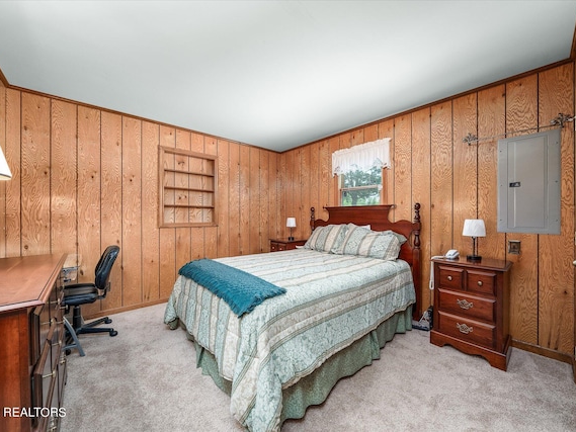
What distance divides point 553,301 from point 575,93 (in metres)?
1.78

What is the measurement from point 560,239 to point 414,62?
2.00 meters

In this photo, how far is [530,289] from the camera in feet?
7.53

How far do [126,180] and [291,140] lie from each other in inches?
99.0

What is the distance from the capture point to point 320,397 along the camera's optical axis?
1.67 meters

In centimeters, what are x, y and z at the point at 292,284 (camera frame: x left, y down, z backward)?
(-4, 51, -191)

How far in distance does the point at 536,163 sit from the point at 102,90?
4.34 m

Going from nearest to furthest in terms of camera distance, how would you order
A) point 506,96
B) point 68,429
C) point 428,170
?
1. point 68,429
2. point 506,96
3. point 428,170

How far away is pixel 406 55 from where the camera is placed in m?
2.07

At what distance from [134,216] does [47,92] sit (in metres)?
1.59

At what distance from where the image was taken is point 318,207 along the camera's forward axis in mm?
4376

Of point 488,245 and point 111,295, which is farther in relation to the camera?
point 111,295

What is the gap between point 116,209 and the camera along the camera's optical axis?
3.44 m

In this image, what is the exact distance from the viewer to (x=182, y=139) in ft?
13.0

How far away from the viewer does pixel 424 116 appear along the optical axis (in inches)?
119

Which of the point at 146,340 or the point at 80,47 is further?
the point at 146,340

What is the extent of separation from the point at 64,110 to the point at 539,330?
5.42 meters

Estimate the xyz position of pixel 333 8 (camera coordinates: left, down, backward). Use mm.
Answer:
(-300, -1339, -1650)

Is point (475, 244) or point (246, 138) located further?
point (246, 138)

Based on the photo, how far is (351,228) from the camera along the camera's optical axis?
11.3 ft

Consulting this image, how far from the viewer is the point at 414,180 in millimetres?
3129

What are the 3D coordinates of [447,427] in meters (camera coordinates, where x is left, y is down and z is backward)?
(-0.94, 1.24, -1.47)

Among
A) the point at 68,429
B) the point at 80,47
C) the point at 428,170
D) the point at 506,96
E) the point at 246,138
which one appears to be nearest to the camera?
the point at 68,429
